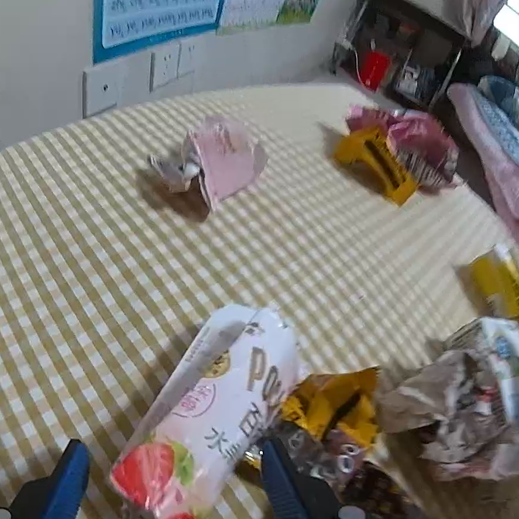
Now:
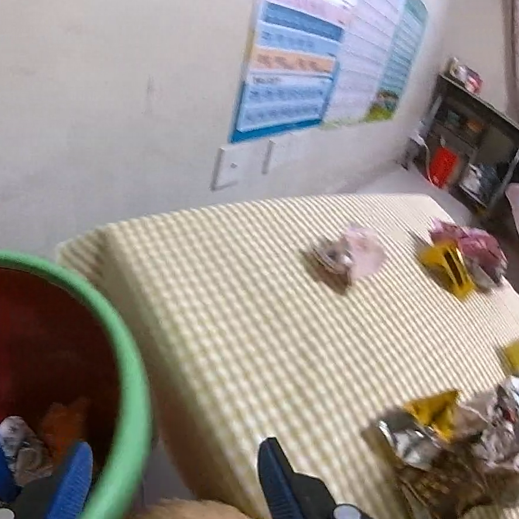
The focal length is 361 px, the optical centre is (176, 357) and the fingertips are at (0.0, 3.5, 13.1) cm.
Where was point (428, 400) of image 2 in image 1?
[325, 386]
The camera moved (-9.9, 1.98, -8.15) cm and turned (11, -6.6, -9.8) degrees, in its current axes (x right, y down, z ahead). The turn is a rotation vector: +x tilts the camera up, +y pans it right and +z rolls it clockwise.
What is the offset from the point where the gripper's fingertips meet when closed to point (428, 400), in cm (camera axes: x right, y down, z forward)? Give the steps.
In image 1: (325, 386)
Lens distortion: noticeable, but triangulation still works here
Corrected for the turn = (325, 386) rotated by (-11, 6.6, 9.8) degrees = (370, 493)
Disparity in y = 493 - 400 = 93 px
Pixels from centre = 493 - 357 = 136 px
Depth = (focal length * move down - pixels from centre * move ahead) / disparity = (361 * 1.98 - 136 * (-8.15)) / 93 = (714.78 - (-1108.4)) / 93 = 1823.18 / 93 = 19.6 cm
Right of the camera: about 16.8 cm
Down from the camera: about 2.9 cm
Offset = (right, down, depth) - fingertips = (16.8, 2.9, 19.6) - (0.0, 3.5, 13.1) = (16.8, -0.6, 6.5) cm
Would closing now pinch that exact spot? no
